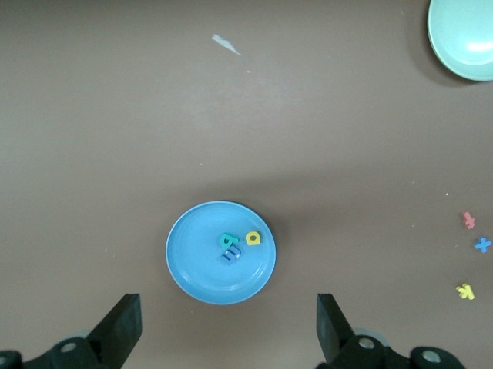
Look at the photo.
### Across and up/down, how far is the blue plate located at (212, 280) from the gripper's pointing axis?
0.058 m to the left, 0.149 m down

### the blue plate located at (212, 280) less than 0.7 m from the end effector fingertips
Yes

